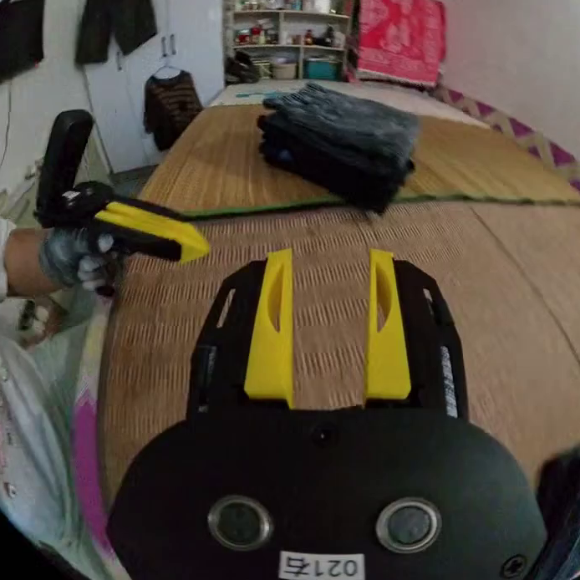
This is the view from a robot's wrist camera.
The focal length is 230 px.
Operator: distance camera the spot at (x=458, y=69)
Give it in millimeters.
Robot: 1175 mm
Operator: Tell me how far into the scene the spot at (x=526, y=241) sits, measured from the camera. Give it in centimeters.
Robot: 41.8 cm
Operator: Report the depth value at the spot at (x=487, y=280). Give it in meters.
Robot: 0.362 m
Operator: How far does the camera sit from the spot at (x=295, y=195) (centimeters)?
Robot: 51.6 cm
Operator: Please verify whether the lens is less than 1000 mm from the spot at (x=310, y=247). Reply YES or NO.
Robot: YES
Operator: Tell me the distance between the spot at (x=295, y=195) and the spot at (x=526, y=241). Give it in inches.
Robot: 25.2 in
